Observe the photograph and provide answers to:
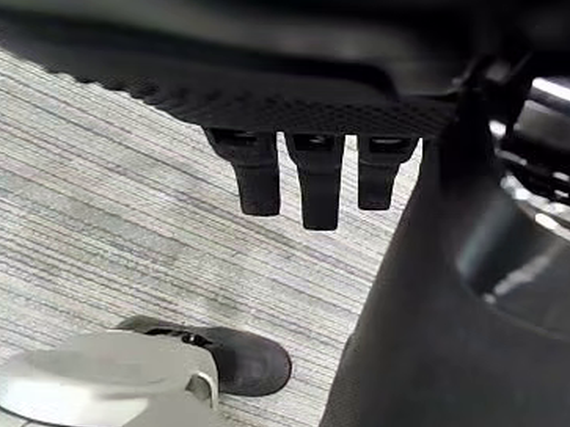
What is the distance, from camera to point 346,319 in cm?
57.4

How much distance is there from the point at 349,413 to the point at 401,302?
0.082 feet

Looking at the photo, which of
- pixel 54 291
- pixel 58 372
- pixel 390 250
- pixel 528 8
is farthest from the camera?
pixel 54 291

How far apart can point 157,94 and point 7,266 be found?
55.0cm

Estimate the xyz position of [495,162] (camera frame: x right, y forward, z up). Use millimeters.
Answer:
(27, 57, 7)

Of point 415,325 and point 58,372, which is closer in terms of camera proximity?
point 415,325

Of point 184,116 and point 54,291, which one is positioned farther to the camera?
point 54,291

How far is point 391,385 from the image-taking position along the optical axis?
0.073 metres

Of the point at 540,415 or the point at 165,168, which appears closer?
the point at 540,415

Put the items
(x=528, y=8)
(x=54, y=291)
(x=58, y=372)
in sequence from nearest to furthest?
(x=528, y=8)
(x=58, y=372)
(x=54, y=291)

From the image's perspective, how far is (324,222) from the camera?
7.12 inches

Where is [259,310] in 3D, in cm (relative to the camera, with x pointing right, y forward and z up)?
(-2.7, 56.3, -11.1)

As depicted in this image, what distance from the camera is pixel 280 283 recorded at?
57.0 cm

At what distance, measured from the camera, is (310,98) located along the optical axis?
70 mm

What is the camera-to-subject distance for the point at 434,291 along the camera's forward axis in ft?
0.210

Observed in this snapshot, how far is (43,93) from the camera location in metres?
0.563

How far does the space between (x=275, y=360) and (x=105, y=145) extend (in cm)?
29.8

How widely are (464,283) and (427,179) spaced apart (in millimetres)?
18

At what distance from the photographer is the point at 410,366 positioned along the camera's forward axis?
2.72 inches

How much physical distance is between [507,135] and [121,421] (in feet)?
0.681

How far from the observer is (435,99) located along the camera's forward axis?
0.066m

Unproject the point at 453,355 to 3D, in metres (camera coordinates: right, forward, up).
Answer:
(0.023, 0.063, -0.020)

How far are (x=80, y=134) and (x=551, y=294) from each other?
57.6 cm
